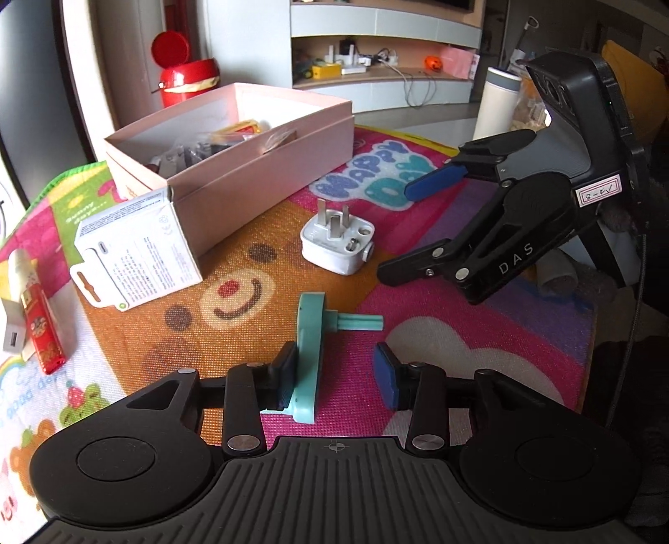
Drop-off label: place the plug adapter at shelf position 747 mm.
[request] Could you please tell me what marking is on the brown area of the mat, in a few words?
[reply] A smiling cartoon bear face
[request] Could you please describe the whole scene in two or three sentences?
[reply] A black gripper with two jaws is at the bottom of the view, around a teal object on a colorful mat with cartoon designs. A pink open box, a white plug adapter and a white carton sit on the mat, and another black gripper device reaches in from the right. Behind them are white shelving and a red container with its lid open.
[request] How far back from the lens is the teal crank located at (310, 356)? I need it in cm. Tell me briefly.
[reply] The distance from the camera to the teal crank located at (310, 356) is 13.2 cm.
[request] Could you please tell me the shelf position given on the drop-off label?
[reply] The shelf position given on the label is 747 mm.
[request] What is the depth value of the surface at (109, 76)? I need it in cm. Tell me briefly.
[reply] Measured from the camera, the surface at (109, 76) is 82.7 cm away.
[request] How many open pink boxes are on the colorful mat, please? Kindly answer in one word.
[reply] One
